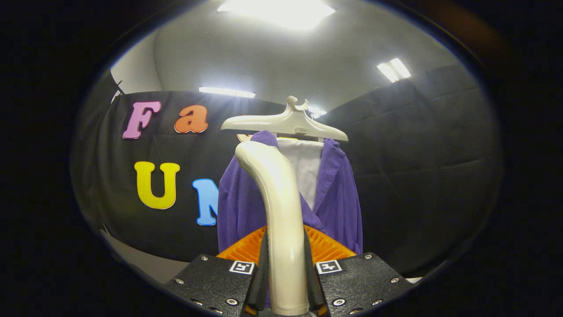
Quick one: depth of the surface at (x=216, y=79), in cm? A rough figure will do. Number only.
183
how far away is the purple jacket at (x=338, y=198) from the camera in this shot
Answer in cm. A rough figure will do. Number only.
33
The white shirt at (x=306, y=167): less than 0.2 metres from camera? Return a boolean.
False
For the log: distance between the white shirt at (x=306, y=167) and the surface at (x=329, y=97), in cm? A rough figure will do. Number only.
297
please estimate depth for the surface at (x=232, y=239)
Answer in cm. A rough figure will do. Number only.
22
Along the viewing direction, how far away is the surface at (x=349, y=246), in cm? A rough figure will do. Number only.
31
